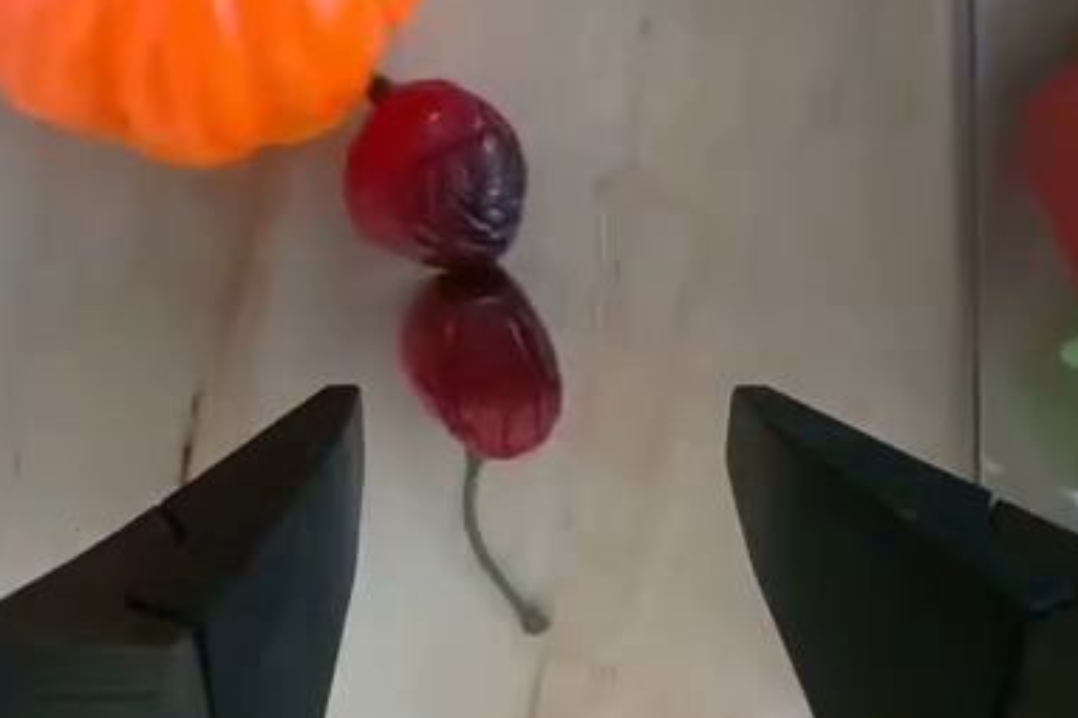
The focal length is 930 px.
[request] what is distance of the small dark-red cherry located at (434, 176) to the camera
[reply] 4.1 in
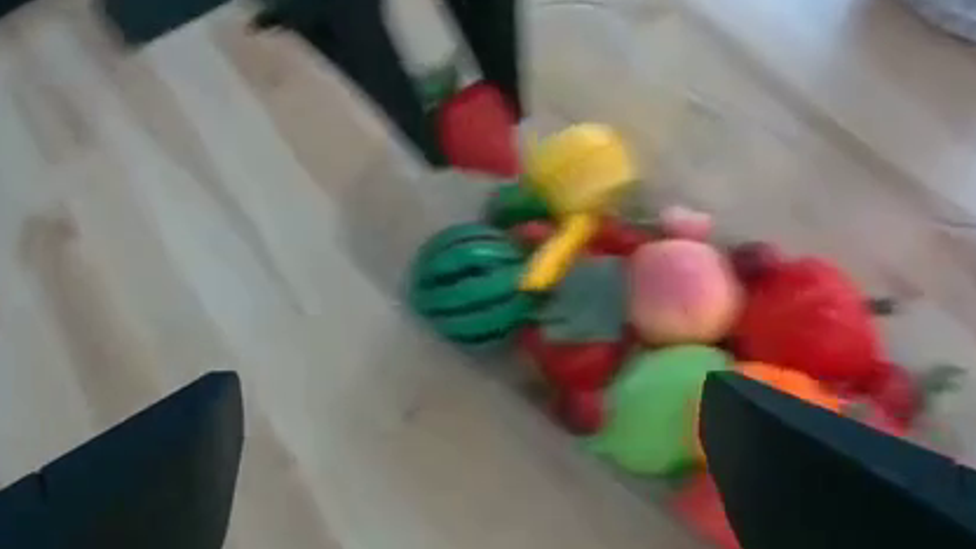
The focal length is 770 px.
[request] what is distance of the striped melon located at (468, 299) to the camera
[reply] 13.8 in
